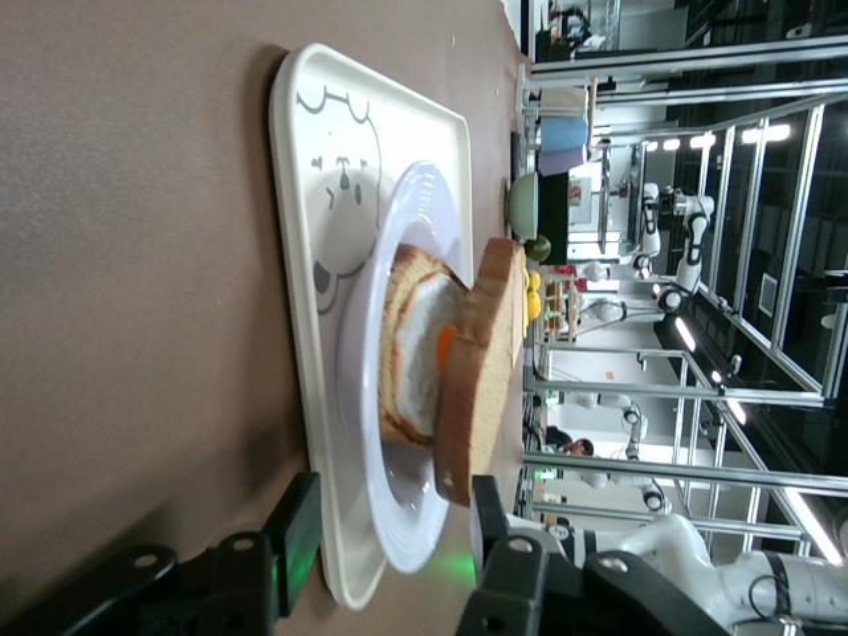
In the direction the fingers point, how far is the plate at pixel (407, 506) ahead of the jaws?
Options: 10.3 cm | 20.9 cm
10.3 cm

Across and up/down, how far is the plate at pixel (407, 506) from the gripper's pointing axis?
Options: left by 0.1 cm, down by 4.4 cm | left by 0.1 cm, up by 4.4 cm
left by 0.1 cm, down by 4.4 cm

